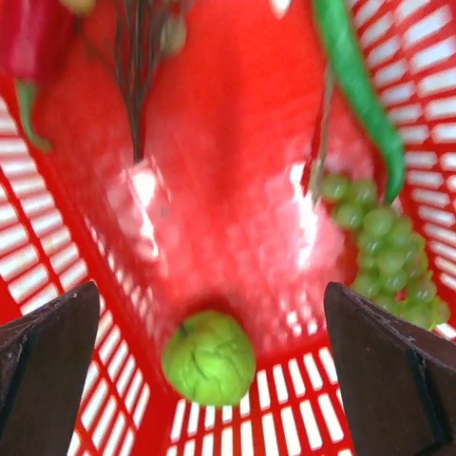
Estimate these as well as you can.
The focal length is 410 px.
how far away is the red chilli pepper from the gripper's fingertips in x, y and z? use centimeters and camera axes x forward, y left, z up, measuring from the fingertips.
(12.0, 11.9, 15.9)

